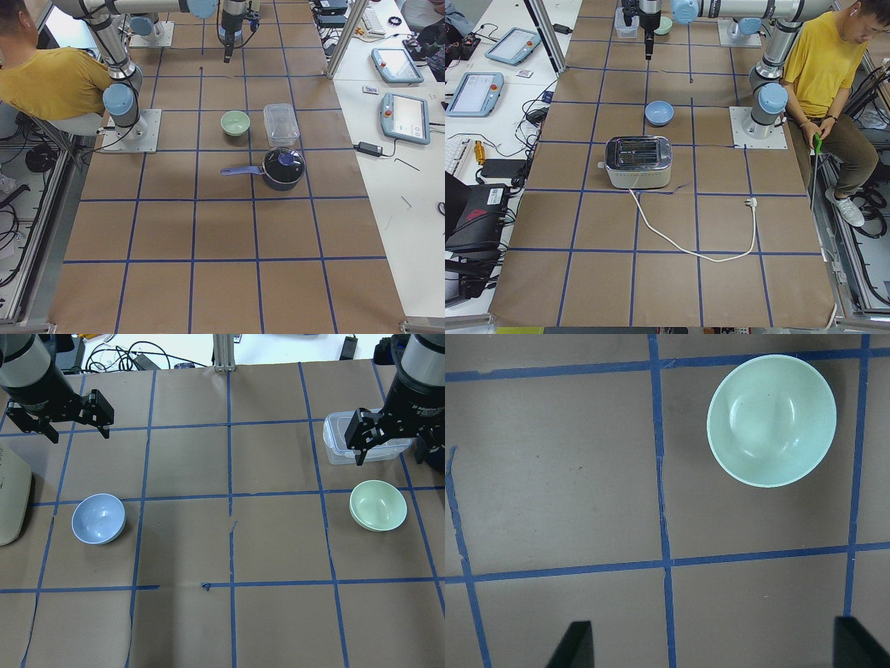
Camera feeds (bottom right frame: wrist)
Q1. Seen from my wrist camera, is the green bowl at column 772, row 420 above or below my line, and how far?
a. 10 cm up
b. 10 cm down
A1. a

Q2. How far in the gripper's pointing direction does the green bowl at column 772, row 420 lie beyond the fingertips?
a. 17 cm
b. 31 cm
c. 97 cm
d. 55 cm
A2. b

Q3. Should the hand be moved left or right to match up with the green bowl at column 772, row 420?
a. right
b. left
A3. a

